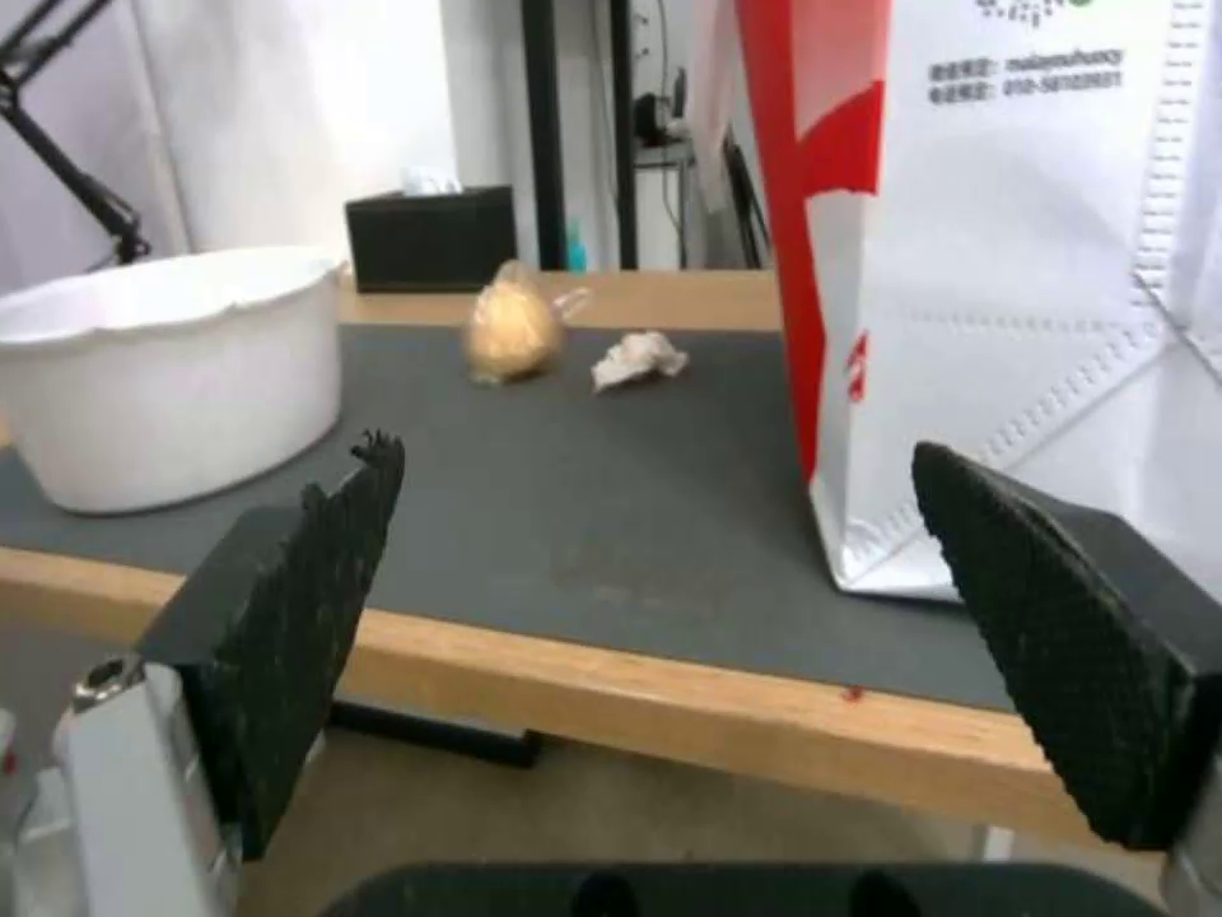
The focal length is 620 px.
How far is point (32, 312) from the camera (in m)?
0.438
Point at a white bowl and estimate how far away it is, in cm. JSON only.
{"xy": [163, 380], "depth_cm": 35.8}
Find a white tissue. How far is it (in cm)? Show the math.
Location: (642, 354)
Opposite edges: (592, 368), (675, 349)
Size in the image = √((675 - 592)² + (368 - 349)²) = 85 px
Physical size ≈ 7.1 cm
Depth = focal length · physical size / size in the image = 620 · 7.1 / 85 = 51.8 cm
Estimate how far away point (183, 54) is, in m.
1.011
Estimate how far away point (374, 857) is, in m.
1.073
